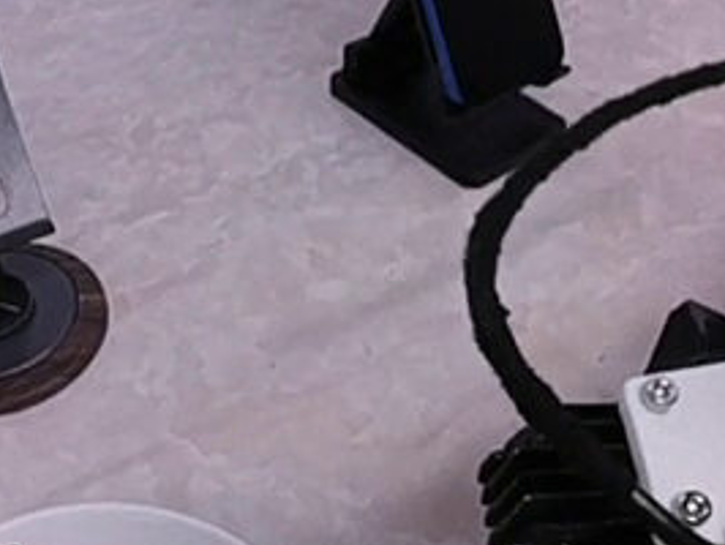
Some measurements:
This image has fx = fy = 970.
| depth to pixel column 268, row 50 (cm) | 53.8 |
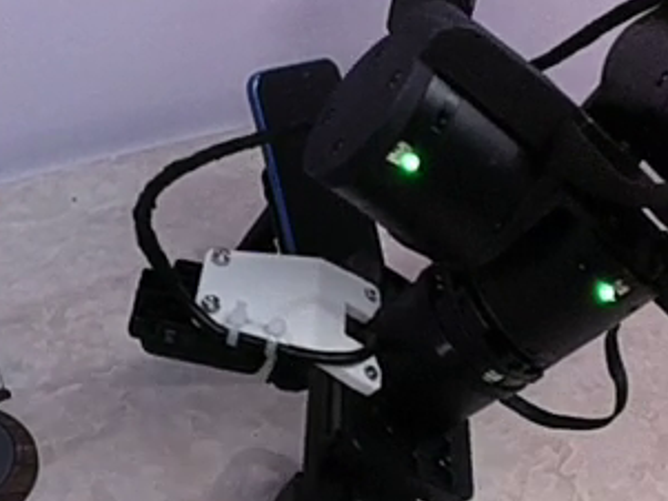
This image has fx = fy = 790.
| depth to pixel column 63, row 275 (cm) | 53.6 |
